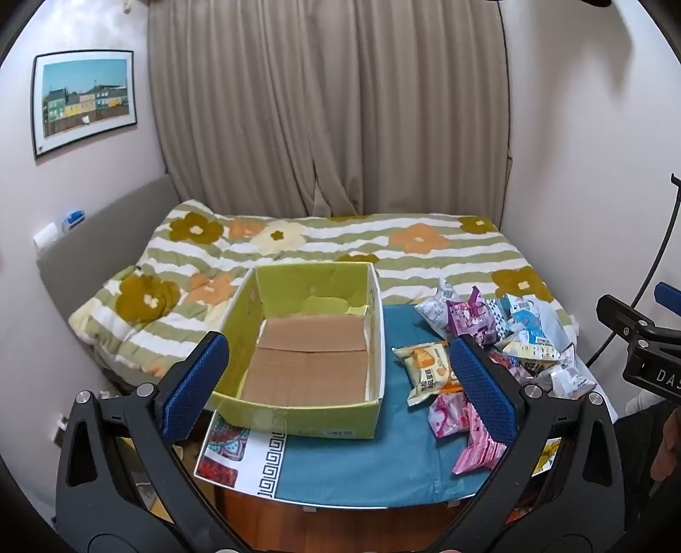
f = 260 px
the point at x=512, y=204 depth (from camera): 129 centimeters.
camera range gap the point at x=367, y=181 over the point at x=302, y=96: 28 centimeters.
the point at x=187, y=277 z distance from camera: 100 centimeters.
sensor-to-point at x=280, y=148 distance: 134 centimeters.
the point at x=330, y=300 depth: 56 centimeters.
